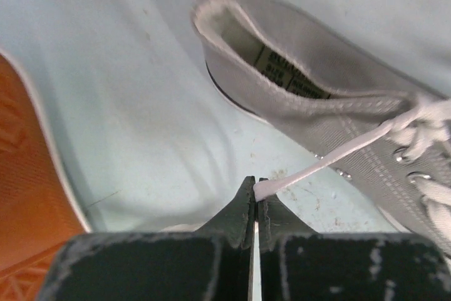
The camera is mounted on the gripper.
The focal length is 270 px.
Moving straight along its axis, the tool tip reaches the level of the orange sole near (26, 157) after 1 centimetre.
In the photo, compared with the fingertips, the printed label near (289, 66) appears higher.
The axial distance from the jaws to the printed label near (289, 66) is 4 centimetres.
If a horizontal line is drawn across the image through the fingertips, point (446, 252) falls below it.
